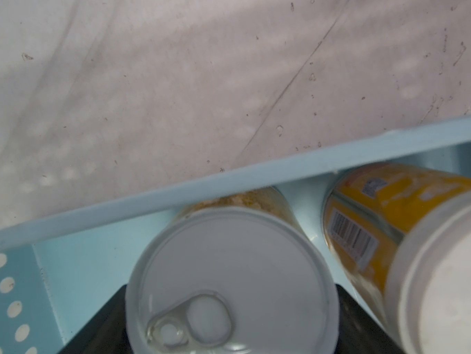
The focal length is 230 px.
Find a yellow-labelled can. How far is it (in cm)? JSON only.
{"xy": [232, 292], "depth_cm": 7.5}
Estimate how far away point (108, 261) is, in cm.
15.4
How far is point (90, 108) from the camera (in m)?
0.14
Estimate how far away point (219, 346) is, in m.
0.08
